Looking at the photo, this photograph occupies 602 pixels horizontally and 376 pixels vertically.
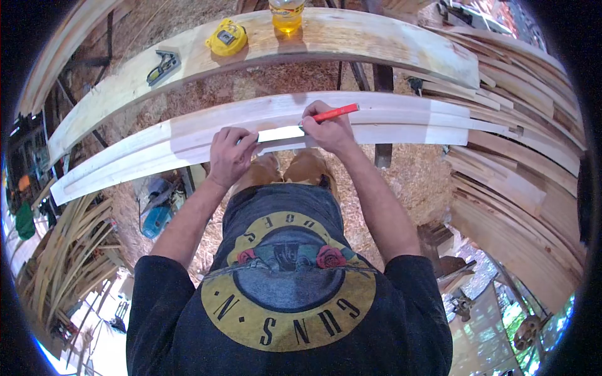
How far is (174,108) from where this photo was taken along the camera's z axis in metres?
1.035

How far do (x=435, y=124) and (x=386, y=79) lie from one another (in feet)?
0.622

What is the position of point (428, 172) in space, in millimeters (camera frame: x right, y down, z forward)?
(1090, -210, 1321)

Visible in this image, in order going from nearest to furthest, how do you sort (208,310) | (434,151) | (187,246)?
(208,310) → (187,246) → (434,151)

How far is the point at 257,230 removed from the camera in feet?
0.974

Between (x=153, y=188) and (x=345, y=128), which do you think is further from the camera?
(x=153, y=188)

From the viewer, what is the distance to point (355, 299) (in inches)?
7.84

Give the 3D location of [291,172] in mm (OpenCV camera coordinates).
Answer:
(-20, -99, 734)

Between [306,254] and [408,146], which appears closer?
[306,254]

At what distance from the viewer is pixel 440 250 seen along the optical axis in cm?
141.6

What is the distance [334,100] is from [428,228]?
1671mm

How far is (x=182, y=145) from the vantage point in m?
0.417

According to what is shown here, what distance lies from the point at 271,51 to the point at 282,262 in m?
0.393

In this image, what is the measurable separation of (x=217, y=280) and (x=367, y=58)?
496 millimetres

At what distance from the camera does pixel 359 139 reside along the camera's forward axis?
0.454 meters

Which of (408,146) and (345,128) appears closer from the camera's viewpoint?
(345,128)

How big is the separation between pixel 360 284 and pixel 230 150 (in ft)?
1.055

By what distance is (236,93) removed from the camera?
1.038m

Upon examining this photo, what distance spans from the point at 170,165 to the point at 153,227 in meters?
0.259

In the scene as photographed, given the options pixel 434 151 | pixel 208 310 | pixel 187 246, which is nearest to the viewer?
pixel 208 310

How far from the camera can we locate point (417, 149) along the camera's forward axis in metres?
1.254

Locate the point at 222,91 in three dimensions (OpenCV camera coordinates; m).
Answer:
(-0.474, -0.678, 1.030)

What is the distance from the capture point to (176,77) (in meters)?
0.309
